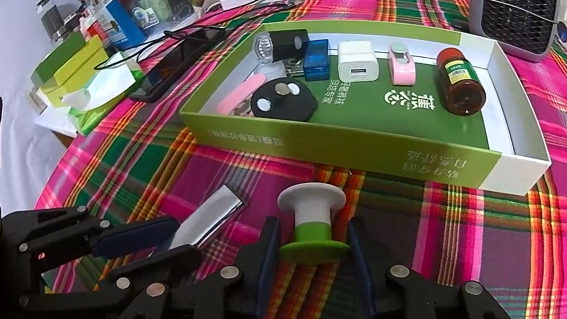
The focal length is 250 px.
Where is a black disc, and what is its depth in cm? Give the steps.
Pixel: (283, 100)
Opposite edges: (251, 95), (317, 101)
Span in the image = √((317 - 251)² + (101 - 95)²) = 66 px
Actual span ≈ 4.7 cm
Depth = focal length × actual span / span in the image = 250 × 4.7 / 66 = 17.8 cm
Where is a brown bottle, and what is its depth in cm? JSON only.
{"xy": [461, 84], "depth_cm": 14.0}
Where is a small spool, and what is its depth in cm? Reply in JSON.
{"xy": [312, 218], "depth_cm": 11.2}
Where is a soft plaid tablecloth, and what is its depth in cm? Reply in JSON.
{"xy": [475, 254], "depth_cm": 10.5}
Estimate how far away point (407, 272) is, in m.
0.08
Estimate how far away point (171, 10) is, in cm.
43.8
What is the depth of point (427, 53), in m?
0.20
